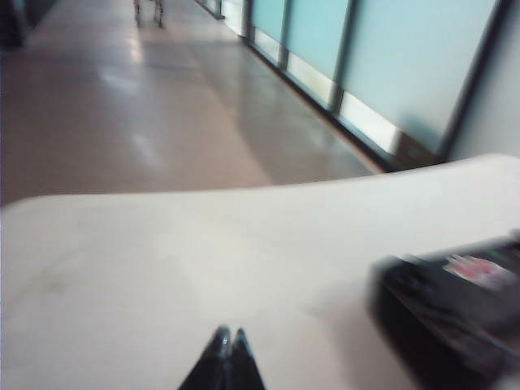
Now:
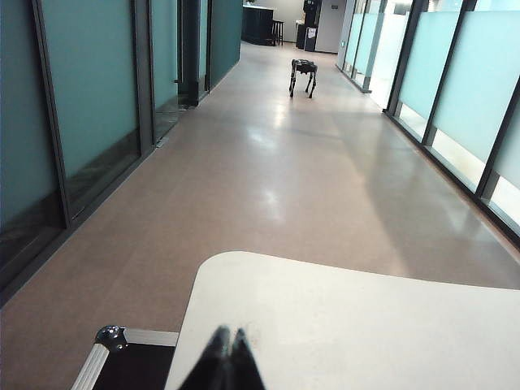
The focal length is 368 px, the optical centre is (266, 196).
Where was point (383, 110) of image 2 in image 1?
[239, 36]
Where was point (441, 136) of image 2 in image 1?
[294, 59]
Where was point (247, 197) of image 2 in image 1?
[107, 145]
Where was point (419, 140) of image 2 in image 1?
[275, 64]
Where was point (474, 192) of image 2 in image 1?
[327, 110]
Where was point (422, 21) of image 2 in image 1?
out of view
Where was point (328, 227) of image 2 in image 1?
[200, 164]
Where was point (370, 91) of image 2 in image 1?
[223, 17]
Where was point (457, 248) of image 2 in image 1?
[317, 162]
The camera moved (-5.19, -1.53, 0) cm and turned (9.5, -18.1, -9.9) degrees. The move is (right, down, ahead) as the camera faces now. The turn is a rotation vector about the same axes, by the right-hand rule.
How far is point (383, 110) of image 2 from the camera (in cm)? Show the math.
In image 1: (239, 36)
Lens distortion: small
Corrected for the turn = (239, 36) rotated by (-9.5, 18.1, 9.9) degrees = (378, 108)
Shift in x = 378 - 383 = -5 px, too small to triangulate
Estimated depth ≈ 458.7 cm
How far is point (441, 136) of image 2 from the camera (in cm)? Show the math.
In image 1: (294, 59)
Lens distortion: small
Corrected for the turn = (294, 59) rotated by (-9.5, 18.1, 9.9) degrees = (433, 134)
Shift in x = 433 - 441 = -8 px, too small to triangulate
Estimated depth ≈ 310.7 cm
